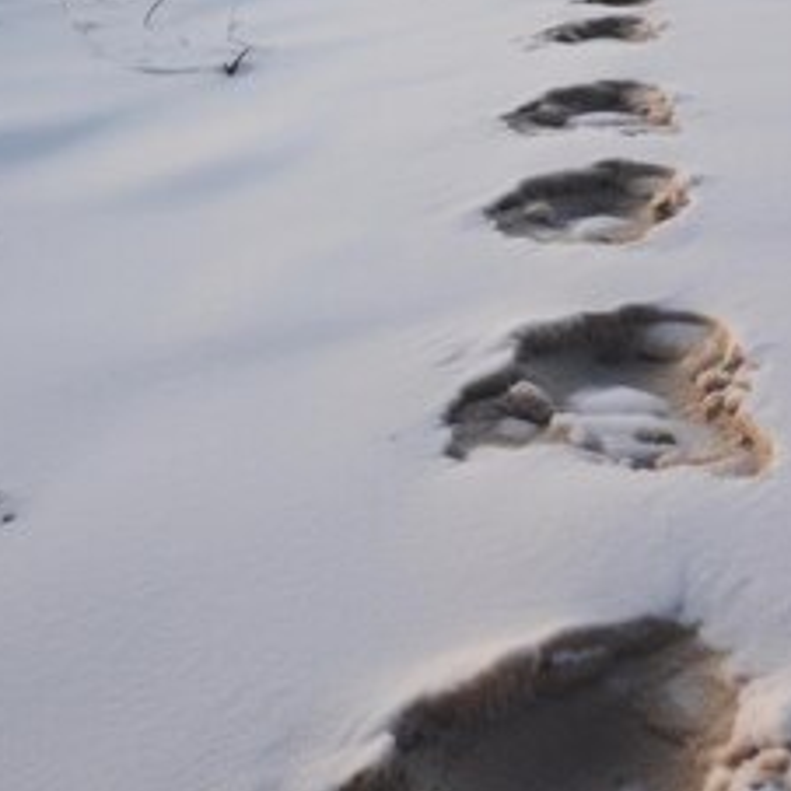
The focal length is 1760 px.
[request] Find the distance between the deep footprint in snow at (617, 393) and the camera. (in feet)
[reply] Estimated at 5.0 ft.
